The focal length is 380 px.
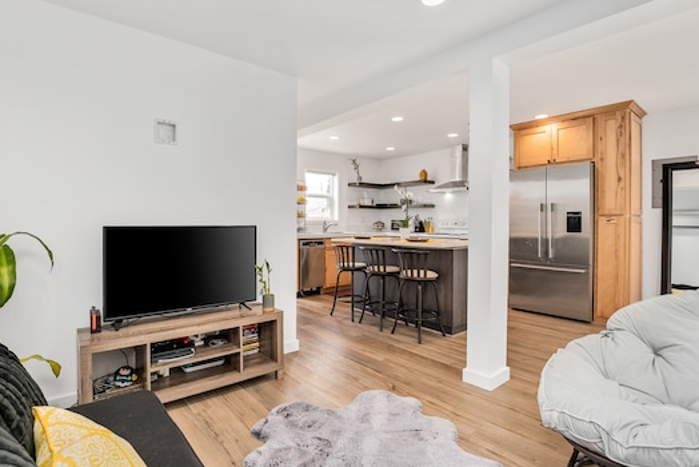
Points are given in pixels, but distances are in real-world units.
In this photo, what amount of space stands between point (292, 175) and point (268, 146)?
0.34 meters

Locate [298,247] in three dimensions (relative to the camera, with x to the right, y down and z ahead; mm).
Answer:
(-835, 219, 6197)

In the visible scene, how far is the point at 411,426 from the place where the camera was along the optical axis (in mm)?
2237

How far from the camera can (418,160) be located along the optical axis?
779 centimetres

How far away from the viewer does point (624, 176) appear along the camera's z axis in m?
4.49

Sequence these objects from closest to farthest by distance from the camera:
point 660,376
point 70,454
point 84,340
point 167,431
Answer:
point 70,454 < point 167,431 < point 660,376 < point 84,340

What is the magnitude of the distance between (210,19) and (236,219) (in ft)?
4.81

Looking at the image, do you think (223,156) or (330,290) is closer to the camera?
(223,156)

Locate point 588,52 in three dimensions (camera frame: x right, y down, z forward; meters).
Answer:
(1.91, -1.45, 3.06)

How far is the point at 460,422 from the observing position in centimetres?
233

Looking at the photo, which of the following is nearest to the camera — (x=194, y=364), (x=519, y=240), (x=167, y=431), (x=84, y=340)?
(x=167, y=431)

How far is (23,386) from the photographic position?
1.05 metres

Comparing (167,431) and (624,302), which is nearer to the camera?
(167,431)

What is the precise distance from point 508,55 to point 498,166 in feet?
2.51

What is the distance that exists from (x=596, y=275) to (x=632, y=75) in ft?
7.50

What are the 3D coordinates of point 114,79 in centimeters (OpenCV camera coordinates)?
(-161, -105, 257)

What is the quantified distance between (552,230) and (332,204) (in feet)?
13.1

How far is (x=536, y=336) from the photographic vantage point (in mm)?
4075

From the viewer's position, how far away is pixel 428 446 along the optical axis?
80.0 inches

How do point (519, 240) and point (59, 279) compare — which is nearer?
point (59, 279)

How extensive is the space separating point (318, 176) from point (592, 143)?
4.47m

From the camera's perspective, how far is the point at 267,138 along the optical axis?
332 centimetres

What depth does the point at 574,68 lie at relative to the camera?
11.1 feet
